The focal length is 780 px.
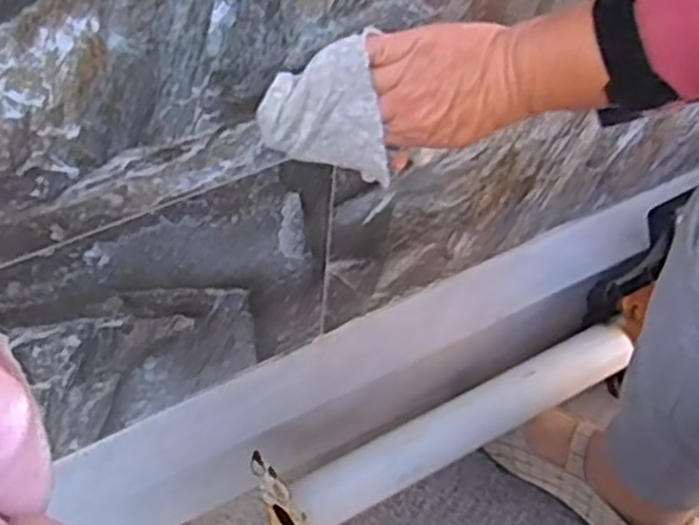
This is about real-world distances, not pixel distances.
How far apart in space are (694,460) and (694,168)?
0.372 metres

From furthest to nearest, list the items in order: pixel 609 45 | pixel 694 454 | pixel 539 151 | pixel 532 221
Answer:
pixel 532 221
pixel 539 151
pixel 694 454
pixel 609 45

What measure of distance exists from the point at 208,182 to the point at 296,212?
96mm

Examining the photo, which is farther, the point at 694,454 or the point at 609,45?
the point at 694,454

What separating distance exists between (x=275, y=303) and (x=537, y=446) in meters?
0.302

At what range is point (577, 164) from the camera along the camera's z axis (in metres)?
0.743

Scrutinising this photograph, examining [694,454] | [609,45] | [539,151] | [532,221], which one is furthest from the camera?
[532,221]

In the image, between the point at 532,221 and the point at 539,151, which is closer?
the point at 539,151

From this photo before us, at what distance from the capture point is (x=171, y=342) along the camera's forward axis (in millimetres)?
613

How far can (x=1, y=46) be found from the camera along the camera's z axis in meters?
0.337

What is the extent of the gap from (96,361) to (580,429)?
449mm

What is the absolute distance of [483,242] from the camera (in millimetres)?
770

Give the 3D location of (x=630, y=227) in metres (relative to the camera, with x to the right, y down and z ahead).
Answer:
(0.299, -0.040, 0.867)

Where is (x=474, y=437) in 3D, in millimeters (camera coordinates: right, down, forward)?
(110, 155, 727)

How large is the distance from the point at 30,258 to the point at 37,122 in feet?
0.351

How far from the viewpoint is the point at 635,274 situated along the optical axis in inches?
31.64

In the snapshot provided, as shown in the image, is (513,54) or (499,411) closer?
(513,54)

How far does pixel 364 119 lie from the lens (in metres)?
0.468

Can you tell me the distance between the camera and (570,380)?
0.766m

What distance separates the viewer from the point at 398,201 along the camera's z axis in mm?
631

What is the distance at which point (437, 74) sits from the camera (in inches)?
17.82

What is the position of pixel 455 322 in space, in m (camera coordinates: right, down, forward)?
(0.102, 0.057, 0.789)

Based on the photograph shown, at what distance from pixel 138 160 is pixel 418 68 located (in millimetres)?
172
